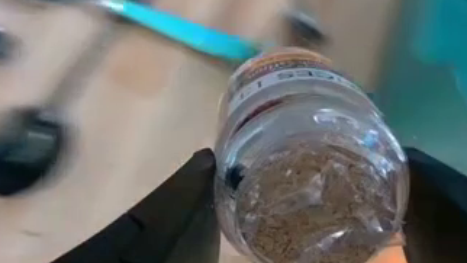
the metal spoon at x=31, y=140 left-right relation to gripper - left
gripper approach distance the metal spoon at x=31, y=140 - 6 inches
